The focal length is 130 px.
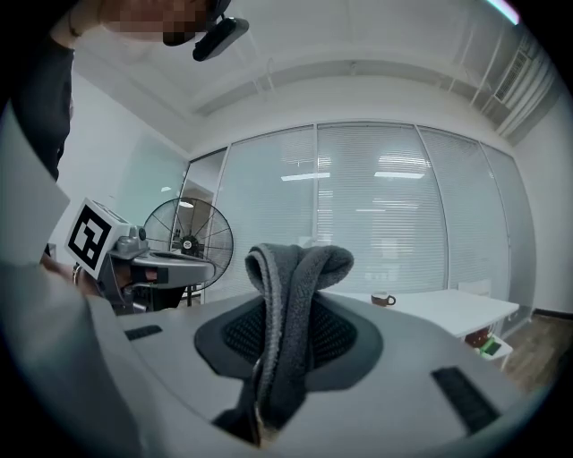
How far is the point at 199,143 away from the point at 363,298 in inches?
109.50

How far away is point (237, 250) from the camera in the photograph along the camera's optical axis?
1.108 metres

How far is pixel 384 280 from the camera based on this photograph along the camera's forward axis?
746 millimetres

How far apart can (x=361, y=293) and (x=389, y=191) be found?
74.7 centimetres

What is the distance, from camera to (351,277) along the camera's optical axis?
32.27 inches

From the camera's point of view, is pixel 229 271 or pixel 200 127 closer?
pixel 229 271

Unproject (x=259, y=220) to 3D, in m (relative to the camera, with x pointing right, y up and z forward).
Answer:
(-0.243, 0.044, 1.105)

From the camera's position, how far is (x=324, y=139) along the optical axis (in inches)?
42.90

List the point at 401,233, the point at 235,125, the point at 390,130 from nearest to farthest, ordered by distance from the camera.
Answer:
the point at 401,233
the point at 390,130
the point at 235,125

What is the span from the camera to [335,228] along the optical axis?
0.918 meters

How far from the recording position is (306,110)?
47.86 inches

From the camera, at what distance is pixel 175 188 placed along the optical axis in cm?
155.3

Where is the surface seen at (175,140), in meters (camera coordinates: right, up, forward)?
(-1.777, 1.344, 1.550)

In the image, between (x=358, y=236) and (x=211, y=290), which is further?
(x=211, y=290)

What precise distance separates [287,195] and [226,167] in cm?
85.2

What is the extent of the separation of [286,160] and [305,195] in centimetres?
40.6

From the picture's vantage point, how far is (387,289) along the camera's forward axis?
2.384 ft

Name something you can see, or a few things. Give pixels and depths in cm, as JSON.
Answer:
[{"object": "cup", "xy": [382, 298], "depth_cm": 51.7}]
